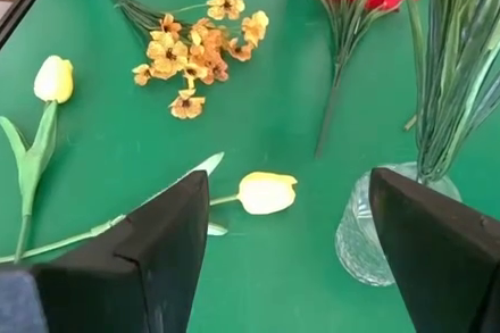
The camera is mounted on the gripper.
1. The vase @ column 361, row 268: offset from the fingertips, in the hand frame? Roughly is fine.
7 cm to the right, then 14 cm down, then 12 cm forward
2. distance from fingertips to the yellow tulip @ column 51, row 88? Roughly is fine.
roughly 31 cm
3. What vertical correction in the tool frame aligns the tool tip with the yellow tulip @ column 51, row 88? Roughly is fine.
3 cm down
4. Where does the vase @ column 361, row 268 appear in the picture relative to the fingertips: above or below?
below
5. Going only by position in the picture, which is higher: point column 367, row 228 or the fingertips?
the fingertips
